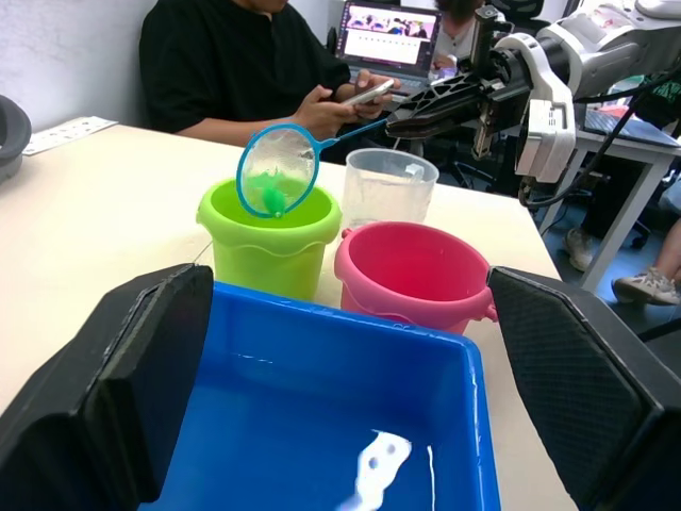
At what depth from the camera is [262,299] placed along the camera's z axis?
258 mm

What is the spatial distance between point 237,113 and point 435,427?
0.810 metres

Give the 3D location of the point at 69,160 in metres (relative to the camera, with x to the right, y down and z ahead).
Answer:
(-0.383, -0.140, 0.592)

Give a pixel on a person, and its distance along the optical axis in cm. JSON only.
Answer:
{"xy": [246, 64], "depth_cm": 88.8}

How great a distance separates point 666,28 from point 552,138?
0.143m

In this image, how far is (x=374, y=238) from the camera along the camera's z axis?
33.1cm

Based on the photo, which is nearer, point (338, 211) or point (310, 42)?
point (338, 211)

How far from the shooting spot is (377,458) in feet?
0.815

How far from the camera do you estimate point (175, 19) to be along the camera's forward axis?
807 millimetres

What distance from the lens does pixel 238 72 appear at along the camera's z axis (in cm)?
88.4

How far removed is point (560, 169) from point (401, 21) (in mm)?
1174

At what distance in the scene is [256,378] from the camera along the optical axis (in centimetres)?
28.3

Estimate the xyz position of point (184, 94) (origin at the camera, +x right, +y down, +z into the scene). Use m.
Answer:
(-0.300, -0.322, 0.815)

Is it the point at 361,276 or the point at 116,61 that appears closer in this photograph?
the point at 361,276

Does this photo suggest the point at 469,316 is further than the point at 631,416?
Yes

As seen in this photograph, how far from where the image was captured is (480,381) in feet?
0.728

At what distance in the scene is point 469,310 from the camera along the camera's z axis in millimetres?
265

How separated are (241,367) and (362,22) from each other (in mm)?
1283
